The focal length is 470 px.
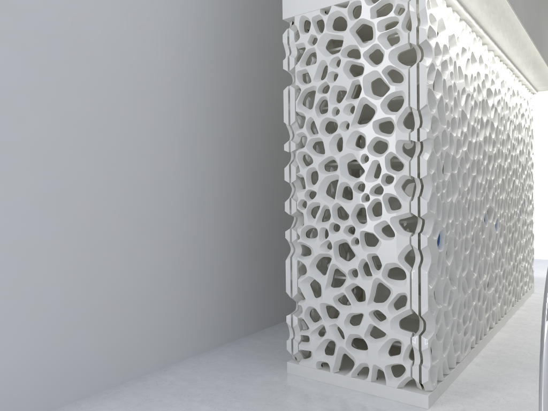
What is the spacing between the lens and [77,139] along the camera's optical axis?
369 centimetres

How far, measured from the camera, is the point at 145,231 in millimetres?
4205

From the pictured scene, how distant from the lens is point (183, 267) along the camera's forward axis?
15.0 ft

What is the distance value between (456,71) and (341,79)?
3.46 feet

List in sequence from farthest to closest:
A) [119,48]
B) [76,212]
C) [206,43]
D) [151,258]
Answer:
[206,43] → [151,258] → [119,48] → [76,212]

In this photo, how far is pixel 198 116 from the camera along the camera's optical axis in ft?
15.5

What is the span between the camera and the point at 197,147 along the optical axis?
4721mm

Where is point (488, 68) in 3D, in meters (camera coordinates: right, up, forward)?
(2.26, 1.44, 4.99)

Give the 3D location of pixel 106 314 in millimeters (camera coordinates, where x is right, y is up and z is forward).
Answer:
(-1375, -897, 3891)

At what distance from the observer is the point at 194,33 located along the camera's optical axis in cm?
469

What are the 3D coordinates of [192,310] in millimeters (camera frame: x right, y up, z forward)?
(-802, -1028, 4665)

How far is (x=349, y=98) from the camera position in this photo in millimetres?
3819

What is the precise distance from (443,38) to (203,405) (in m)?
3.40

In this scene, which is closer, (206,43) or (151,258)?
(151,258)

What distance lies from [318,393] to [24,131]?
295cm

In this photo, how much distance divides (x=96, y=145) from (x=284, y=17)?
6.36ft

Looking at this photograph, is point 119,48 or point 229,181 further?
point 229,181

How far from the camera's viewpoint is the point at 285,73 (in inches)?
234

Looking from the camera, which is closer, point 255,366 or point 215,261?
point 255,366

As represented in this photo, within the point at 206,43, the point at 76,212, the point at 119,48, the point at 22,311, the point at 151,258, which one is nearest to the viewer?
the point at 22,311

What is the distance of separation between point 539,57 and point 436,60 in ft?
8.99

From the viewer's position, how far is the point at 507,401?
3583 mm

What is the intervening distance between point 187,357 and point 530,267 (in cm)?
553
